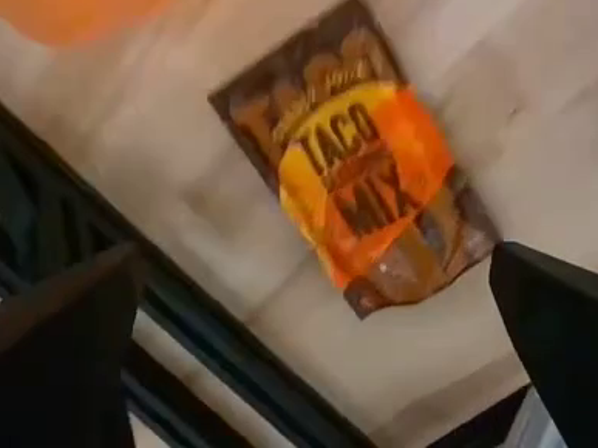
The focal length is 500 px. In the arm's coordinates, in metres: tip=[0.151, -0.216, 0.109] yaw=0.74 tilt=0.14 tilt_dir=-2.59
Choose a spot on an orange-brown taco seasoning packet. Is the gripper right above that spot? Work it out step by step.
Orange-brown taco seasoning packet: pixel (325, 116)
Spot straight below the gripper: (333, 134)
Offset right in the picture ≈ -0.004 m
Offset up in the picture ≈ 0.008 m
Picture right, in the arm's axes = (cos(yaw), sin(yaw)) = (cos(0.74), sin(0.74)) = (0.738, 0.674)
Picture up, in the arm's axes = (-sin(yaw), cos(yaw)) = (-0.674, 0.738)
Move = offset right · picture right + offset up · picture up = -0.004 · (0.738, 0.674) + 0.008 · (-0.674, 0.738) = (-0.008, 0.003) m
New position = tip + move = (0.151, -0.216) + (-0.008, 0.003) = (0.143, -0.213) m
Distance to move = √((-0.008)² + 0.003²) = 0.009 m
Lined up (within 0.02 m)? 0.009 < 0.02, so yes
